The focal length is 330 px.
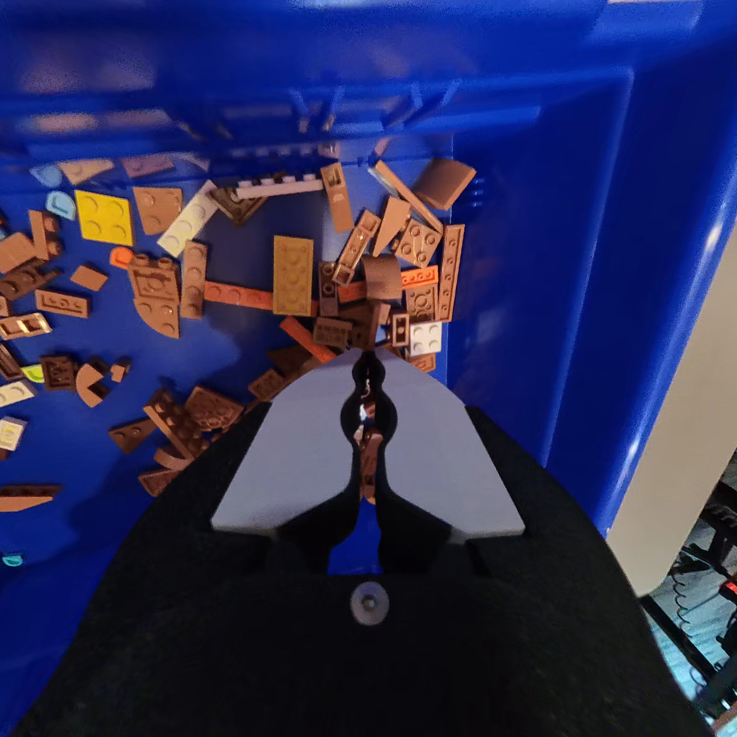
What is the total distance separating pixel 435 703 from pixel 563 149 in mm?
121

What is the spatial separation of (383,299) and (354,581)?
12.2cm

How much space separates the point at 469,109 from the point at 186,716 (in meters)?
0.12

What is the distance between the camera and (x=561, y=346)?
10.5cm

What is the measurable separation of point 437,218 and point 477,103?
6.3 cm

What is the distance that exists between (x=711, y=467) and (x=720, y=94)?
0.37 meters

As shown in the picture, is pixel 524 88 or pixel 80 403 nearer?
pixel 524 88

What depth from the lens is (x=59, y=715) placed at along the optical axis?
0.136 feet

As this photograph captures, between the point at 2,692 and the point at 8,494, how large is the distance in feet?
0.28

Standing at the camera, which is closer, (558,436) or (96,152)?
(96,152)

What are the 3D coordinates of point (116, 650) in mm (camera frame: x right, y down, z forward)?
(-36, 41, 47)

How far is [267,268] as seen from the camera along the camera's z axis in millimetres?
145

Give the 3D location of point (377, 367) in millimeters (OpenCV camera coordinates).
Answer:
(3, 0, 116)

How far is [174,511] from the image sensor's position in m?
0.07

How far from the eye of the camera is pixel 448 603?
0.05m

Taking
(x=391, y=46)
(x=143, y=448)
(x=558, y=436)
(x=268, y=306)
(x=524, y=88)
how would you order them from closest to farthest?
(x=391, y=46)
(x=524, y=88)
(x=558, y=436)
(x=268, y=306)
(x=143, y=448)

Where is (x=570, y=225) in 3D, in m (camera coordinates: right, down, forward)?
(0.057, -0.040, 0.093)

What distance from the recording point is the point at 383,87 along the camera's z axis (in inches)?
2.52

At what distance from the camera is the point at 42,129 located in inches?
2.59

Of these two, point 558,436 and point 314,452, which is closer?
point 314,452

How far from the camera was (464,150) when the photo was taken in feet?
0.41

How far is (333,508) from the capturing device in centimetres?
6.8

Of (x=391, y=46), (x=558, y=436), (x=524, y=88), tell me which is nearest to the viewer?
(x=391, y=46)
